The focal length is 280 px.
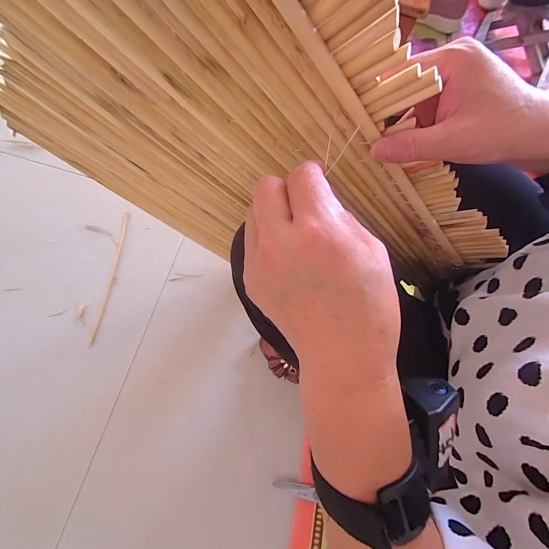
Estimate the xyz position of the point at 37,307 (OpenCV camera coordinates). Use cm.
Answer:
(-55.2, 7.6, 64.4)

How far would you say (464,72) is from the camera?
0.563 ft

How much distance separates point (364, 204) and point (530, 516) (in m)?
0.248

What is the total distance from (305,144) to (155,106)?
0.437ft

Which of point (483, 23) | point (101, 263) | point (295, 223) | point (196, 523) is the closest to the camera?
point (295, 223)

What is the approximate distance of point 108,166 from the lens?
14.96 inches

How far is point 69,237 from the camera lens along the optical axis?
0.691 meters

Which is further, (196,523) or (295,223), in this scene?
(196,523)

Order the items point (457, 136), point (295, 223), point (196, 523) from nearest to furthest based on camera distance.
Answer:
point (295, 223) → point (457, 136) → point (196, 523)

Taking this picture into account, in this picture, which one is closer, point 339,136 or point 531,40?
point 339,136

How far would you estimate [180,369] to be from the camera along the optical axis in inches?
25.39

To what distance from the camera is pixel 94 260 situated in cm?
68.3

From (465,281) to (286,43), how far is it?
1.022 feet

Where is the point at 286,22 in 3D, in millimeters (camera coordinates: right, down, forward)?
(6, -135, 148)

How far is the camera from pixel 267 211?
5.86 inches

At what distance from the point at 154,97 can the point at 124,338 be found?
56.6 cm

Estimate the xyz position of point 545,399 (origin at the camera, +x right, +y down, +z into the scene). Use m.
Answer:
(0.166, 0.076, 0.169)

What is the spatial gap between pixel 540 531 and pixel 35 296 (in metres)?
0.872

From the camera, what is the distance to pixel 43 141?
1.252 ft

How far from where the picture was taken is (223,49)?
17.1 centimetres

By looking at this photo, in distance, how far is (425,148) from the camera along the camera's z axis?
186 millimetres

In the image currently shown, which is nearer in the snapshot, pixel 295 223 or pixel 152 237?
pixel 295 223

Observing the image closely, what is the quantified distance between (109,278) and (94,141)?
0.414 m
